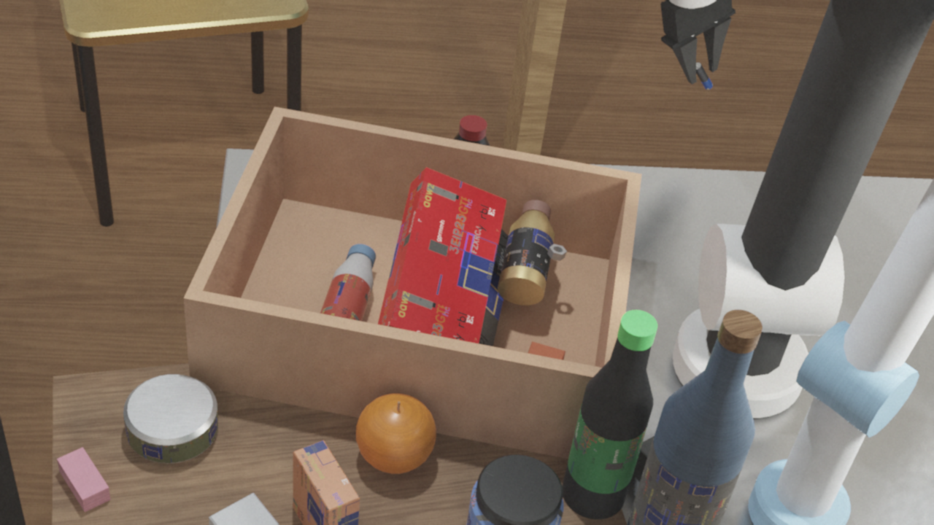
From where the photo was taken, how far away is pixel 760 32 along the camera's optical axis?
3368mm

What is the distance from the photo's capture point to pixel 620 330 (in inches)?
42.01

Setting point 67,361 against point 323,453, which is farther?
point 67,361

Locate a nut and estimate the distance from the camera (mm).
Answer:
(557, 252), 1341 mm

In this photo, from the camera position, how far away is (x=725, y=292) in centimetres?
121.6

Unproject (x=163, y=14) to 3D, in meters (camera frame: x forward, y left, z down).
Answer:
(2.365, 0.550, -0.450)

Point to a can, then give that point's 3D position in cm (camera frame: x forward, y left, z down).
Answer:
[171, 418], at (119.6, 27.1, 14.3)

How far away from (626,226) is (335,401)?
0.341 metres

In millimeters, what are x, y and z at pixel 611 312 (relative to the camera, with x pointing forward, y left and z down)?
(1230, -136, 47)

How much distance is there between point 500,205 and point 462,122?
0.173 metres

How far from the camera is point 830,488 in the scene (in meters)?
1.159

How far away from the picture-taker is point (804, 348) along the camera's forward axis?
1.342 meters

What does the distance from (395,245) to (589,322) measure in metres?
0.232

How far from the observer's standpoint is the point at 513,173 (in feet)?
4.580

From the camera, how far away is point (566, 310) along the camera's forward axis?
1392 mm

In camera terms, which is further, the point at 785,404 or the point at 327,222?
the point at 327,222

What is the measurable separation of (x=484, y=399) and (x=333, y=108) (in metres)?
1.843

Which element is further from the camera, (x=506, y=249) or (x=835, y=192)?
(x=506, y=249)

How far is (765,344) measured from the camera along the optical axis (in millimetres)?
1275
